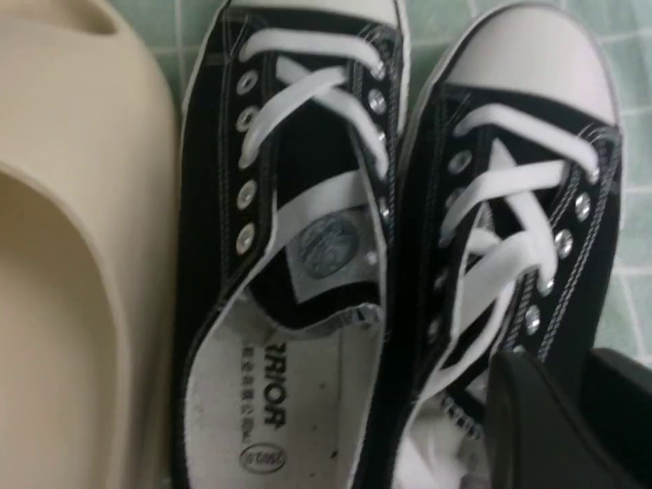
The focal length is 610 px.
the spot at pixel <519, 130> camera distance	220 millimetres
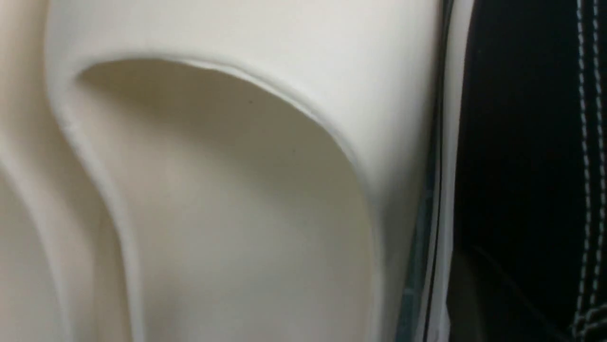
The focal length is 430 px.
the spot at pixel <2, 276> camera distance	166 millimetres
